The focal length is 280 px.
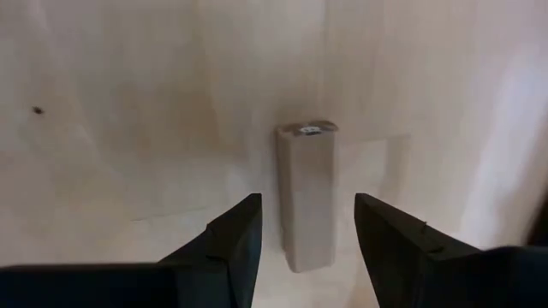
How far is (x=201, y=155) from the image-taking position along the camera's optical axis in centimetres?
11.5

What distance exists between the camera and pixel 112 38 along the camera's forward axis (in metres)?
0.090

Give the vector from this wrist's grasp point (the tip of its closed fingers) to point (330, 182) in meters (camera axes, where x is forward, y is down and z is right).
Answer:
(0.015, -0.006, 0.015)

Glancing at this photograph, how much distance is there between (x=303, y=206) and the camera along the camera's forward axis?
4.94 inches

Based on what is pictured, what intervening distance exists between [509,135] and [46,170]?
22.4 cm

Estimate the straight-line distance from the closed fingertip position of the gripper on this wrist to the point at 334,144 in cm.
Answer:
2.8

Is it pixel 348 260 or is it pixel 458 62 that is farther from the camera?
pixel 348 260

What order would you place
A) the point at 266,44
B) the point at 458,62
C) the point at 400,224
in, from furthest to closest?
the point at 458,62, the point at 266,44, the point at 400,224

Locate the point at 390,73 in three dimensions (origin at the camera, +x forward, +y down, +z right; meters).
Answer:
(0.120, -0.036, 0.050)

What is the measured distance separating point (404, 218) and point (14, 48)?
0.421 feet

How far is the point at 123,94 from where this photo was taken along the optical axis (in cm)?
9.8

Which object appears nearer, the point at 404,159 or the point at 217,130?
the point at 217,130

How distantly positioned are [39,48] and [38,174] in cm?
4.6

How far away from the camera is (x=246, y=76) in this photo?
10.6 centimetres

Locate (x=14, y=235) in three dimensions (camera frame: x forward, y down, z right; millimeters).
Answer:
(110, 32, -105)

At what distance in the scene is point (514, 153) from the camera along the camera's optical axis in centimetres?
16.1

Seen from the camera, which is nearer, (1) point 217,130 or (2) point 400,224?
(2) point 400,224

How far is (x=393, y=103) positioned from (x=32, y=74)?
0.138m

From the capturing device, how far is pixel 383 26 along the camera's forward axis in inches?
4.33

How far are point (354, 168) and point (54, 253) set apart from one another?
14.0 centimetres

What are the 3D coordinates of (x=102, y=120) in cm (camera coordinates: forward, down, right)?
(10.0, -1.3, -6.3)

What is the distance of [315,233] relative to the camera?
5.32 inches

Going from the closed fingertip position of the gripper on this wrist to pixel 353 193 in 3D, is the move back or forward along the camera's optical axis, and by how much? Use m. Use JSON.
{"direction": "forward", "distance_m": 0.034}

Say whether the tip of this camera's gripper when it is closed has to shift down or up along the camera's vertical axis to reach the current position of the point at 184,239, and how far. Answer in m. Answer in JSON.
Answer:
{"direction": "down", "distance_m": 0.021}

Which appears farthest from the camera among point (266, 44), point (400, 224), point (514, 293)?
point (266, 44)

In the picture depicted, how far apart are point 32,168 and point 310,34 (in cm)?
11.5

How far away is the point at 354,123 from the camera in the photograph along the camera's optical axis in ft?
0.414
